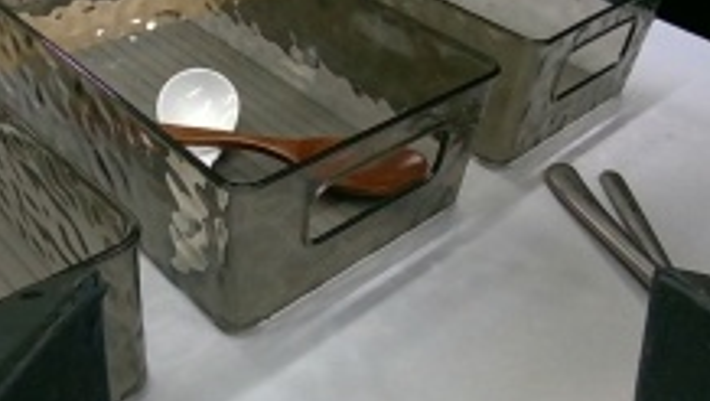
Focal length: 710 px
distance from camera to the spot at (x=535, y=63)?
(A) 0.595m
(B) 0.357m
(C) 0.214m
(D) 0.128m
B
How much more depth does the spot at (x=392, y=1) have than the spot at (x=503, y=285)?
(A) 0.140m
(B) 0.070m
B
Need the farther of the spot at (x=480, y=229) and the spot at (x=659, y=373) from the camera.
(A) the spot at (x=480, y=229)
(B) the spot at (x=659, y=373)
A
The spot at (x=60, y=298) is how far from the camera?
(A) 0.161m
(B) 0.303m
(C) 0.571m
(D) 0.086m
D
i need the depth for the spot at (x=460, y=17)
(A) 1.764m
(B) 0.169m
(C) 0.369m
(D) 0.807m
C
